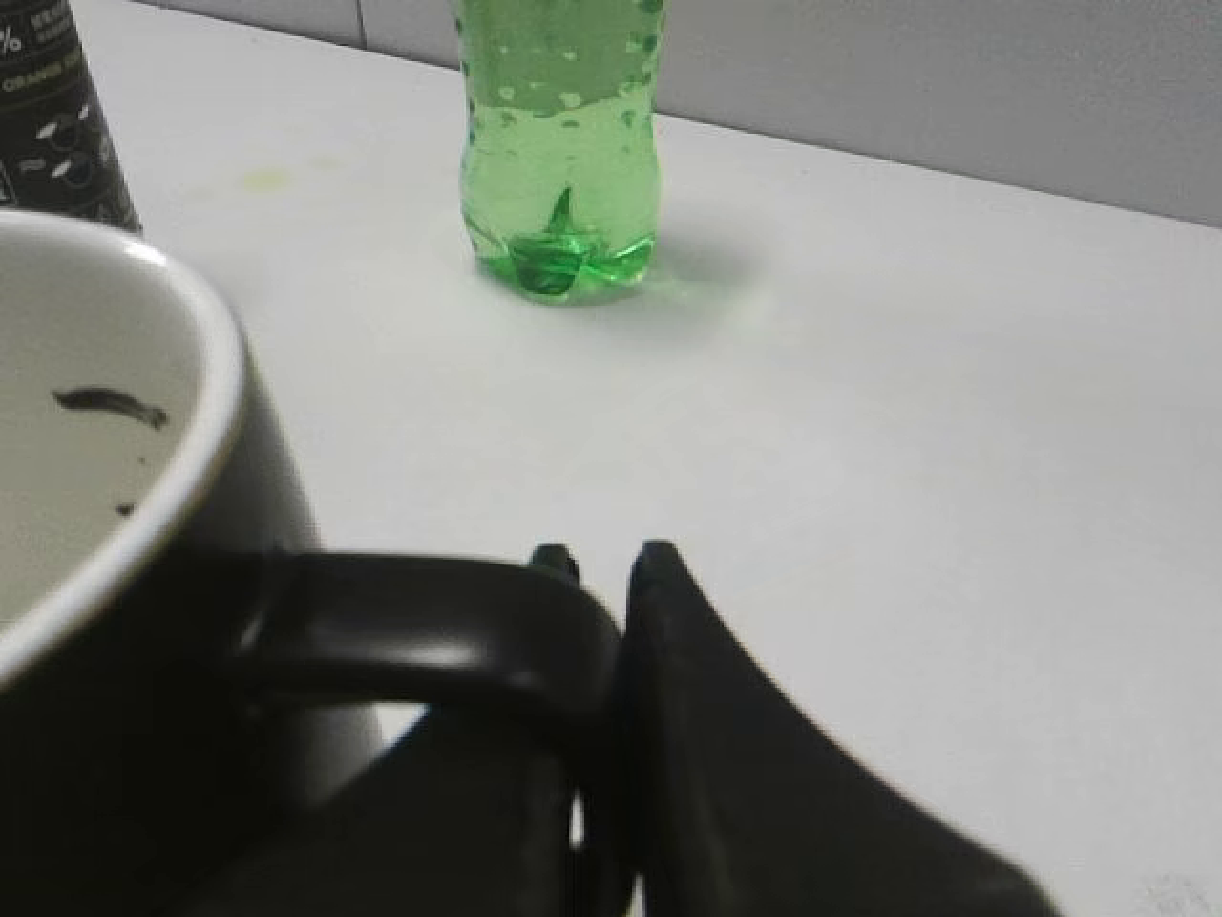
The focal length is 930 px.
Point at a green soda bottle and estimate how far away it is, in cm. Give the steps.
Location: (562, 180)
Endpoints: (466, 149), (653, 149)
Apparent span = 653 - 466 = 187 px
Real span ≈ 5.4 cm
Distance from the camera = focal length · real span / apparent span = 930 · 5.4 / 187 = 26.9 cm
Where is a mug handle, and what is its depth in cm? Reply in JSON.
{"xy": [506, 640], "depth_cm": 7.6}
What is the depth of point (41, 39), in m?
0.220
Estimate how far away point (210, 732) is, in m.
0.073
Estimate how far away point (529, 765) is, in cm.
7.3
